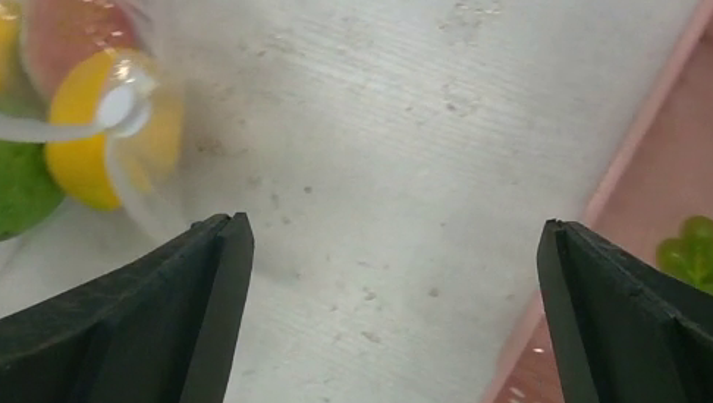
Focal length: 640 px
Which one is deeper in the image, the surface at x=316, y=314 or the surface at x=505, y=393?
1) the surface at x=316, y=314
2) the surface at x=505, y=393
1) the surface at x=316, y=314
How far away does the surface at x=637, y=230 sit from the point where this was shot?
1) 63.1 cm
2) 33.9 cm
2) 33.9 cm
Of the surface at x=641, y=57 and the surface at x=195, y=22, is the latter farther from the camera?
1) No
2) Yes
2) Yes
